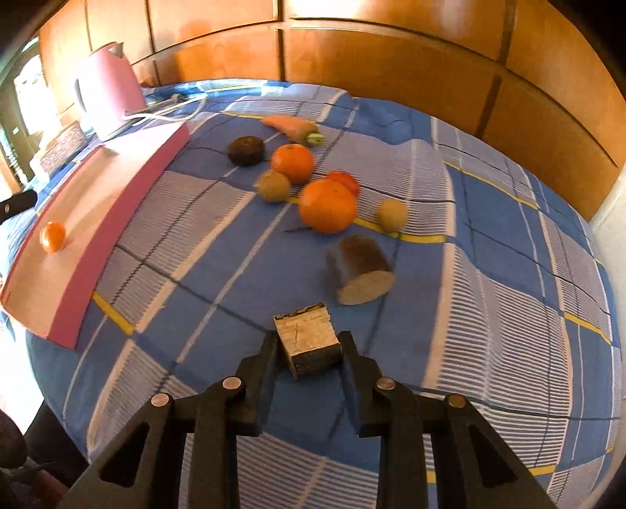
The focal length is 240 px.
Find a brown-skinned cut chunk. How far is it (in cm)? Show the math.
Location: (307, 333)
Edge pixels: (299, 309), (319, 372)
Size in the image = sqrt((319 - 299)^2 + (372 - 309)^2) = 66 px
Real size: about 3.2 cm
Distance = focal length * real size / size in the image = 240 * 3.2 / 66 = 11.6 cm
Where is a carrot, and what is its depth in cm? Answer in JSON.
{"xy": [291, 125], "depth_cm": 24.0}
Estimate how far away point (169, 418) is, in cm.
5.9
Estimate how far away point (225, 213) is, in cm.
18.6
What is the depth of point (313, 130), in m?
0.228
